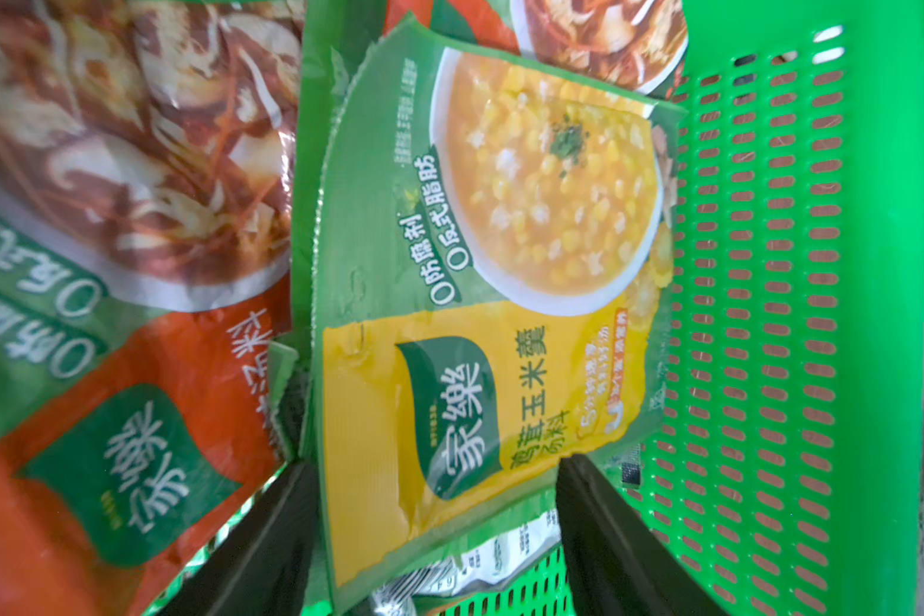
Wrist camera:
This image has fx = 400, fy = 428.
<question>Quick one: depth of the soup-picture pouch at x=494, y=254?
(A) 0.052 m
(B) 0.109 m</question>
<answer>(B)</answer>
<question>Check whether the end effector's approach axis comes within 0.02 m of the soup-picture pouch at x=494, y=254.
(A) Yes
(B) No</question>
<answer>(B)</answer>
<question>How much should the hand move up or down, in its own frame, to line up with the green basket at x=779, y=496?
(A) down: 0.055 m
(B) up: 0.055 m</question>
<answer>(A)</answer>
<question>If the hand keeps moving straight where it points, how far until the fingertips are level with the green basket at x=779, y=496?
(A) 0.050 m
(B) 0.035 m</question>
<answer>(B)</answer>
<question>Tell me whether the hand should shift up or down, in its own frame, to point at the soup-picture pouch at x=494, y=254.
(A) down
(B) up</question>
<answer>(B)</answer>
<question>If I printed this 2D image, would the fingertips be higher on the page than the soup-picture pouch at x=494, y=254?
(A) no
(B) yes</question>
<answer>(A)</answer>
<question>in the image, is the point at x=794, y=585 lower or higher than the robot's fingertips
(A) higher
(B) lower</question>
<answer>(B)</answer>
